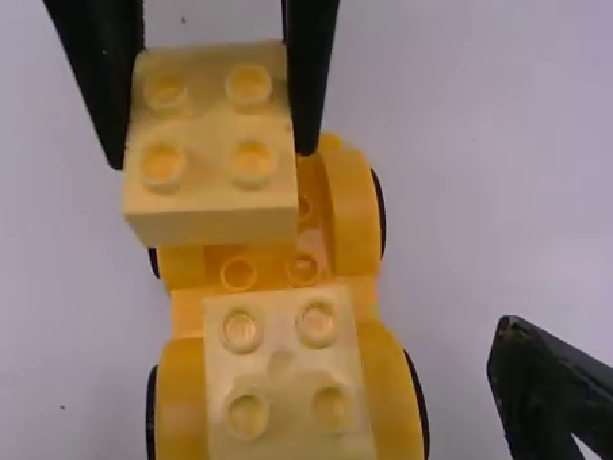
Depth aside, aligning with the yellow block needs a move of 0.5 cm to the left and 3.1 cm up.
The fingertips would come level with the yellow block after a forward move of 2.1 cm.
